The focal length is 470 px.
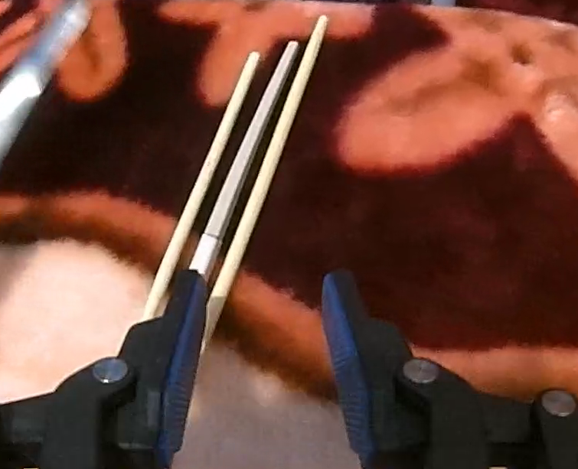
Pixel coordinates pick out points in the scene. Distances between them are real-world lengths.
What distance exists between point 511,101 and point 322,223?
8.5 centimetres

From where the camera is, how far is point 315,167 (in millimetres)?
161

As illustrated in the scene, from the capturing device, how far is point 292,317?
0.144m

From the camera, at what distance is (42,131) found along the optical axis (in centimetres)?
19.1

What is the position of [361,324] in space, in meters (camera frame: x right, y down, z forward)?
(0.016, 0.020, 0.100)

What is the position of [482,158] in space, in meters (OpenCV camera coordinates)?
(0.067, -0.024, 0.151)

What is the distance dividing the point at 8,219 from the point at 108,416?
0.142 m

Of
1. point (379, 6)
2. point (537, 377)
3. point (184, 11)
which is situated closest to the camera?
point (537, 377)

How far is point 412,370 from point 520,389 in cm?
6.5

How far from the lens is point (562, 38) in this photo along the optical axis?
16.1 centimetres

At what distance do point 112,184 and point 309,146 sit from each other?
0.256 feet

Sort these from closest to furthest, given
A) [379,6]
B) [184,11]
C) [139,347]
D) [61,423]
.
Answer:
1. [61,423]
2. [139,347]
3. [379,6]
4. [184,11]

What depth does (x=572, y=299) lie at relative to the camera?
129mm

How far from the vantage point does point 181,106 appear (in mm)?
181

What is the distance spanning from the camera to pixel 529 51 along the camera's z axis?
16.2 cm

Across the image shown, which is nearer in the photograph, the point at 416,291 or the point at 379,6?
the point at 416,291

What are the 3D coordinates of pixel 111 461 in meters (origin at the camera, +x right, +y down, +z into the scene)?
(-0.027, 0.037, 0.065)

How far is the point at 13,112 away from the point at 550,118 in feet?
0.641

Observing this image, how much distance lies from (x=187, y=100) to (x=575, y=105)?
155 millimetres

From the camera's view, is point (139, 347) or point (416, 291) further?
point (416, 291)

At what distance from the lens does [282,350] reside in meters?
0.141

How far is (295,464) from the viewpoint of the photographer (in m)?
0.127

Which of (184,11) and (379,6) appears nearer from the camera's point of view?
(379,6)
